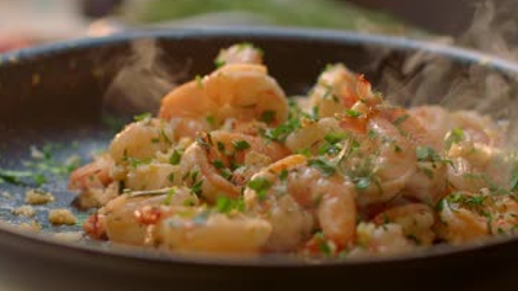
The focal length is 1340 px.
The real-world length of the cooked shrimp located at (229, 96) comes to approximately 50 mm.
The cooked shrimp located at (229, 96) sits 545 mm from the camera.
